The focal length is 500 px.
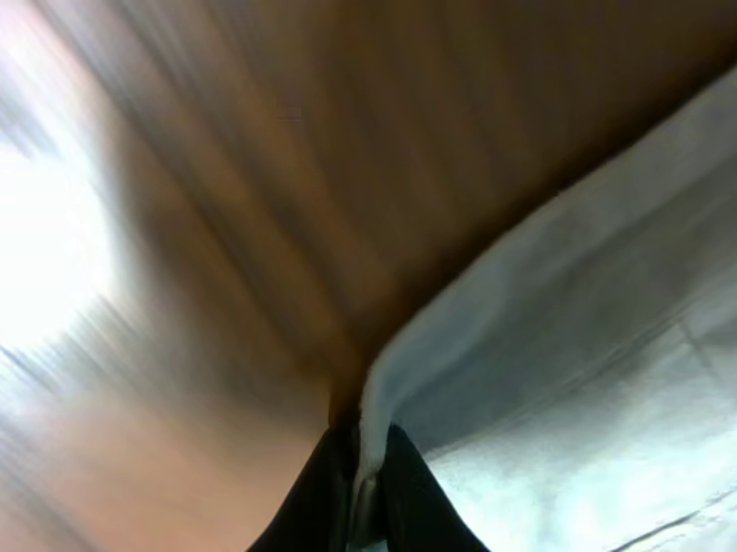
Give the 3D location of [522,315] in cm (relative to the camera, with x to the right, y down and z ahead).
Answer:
(2.7, 0.7, 8.8)

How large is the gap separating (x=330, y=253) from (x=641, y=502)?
11.5cm

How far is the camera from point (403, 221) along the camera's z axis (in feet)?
0.245

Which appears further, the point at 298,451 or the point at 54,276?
the point at 298,451

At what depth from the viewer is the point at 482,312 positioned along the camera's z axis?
86 mm

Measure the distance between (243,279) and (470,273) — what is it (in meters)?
0.036

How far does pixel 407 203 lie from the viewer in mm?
73

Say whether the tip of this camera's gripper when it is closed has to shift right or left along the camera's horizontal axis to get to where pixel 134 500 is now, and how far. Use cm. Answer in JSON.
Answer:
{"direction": "left", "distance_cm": 4.3}

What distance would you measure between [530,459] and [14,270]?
10.4cm

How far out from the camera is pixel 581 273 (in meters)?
0.086

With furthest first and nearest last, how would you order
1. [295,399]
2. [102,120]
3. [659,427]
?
[659,427] → [295,399] → [102,120]

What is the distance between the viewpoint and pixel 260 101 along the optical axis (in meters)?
0.061

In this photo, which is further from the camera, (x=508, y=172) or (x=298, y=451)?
(x=298, y=451)

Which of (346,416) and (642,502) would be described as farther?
(642,502)

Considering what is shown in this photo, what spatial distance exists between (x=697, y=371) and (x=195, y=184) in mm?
106

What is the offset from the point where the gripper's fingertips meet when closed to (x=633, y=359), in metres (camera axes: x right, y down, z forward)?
(0.055, -0.017, 0.005)

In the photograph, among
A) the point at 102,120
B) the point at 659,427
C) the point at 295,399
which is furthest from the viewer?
the point at 659,427

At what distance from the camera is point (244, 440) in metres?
0.092

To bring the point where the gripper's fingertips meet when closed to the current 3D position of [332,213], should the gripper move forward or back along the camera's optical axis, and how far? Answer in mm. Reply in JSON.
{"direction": "back", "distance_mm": 24}

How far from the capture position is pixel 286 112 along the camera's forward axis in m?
0.063

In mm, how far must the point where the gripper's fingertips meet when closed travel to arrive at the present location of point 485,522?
49

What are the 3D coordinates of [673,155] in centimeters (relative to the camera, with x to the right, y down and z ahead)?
(4.7, -1.9, 7.7)

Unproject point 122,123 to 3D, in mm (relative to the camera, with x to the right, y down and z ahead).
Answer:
(-30, -19, 60)

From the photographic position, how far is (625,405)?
10.7 cm

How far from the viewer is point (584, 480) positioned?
0.121 m

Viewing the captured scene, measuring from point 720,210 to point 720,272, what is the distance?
13 mm

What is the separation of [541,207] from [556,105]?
1.6 cm
